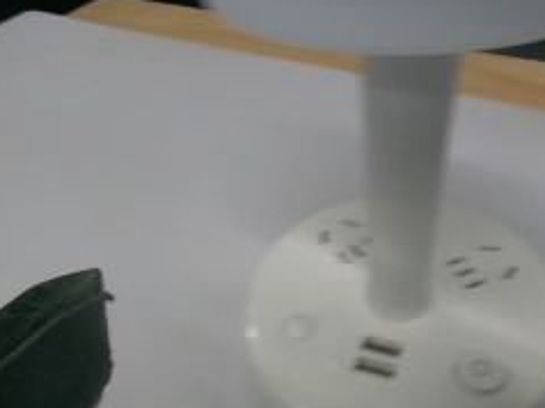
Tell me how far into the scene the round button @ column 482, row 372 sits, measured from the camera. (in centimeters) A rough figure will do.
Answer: 16
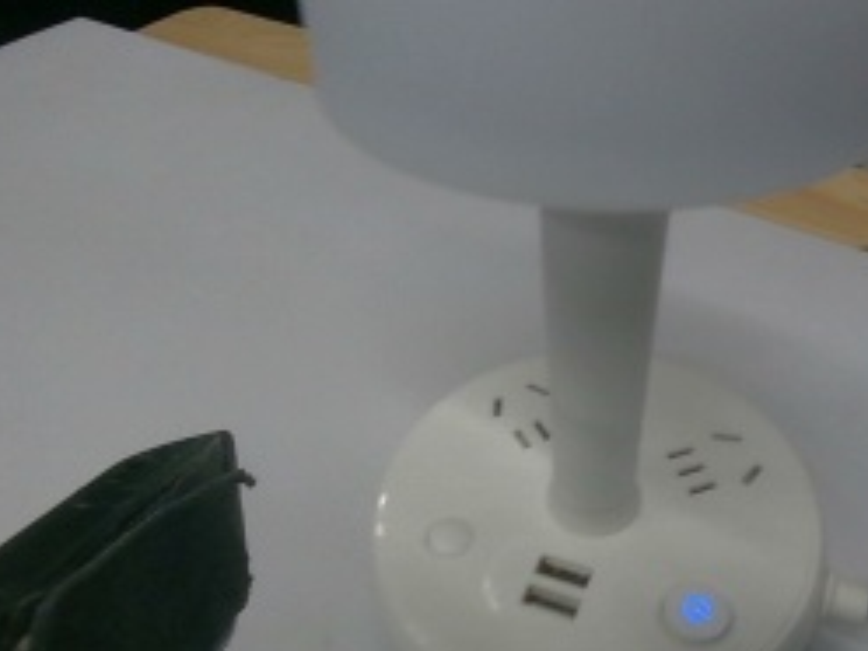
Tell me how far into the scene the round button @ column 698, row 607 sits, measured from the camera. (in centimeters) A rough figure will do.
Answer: 18
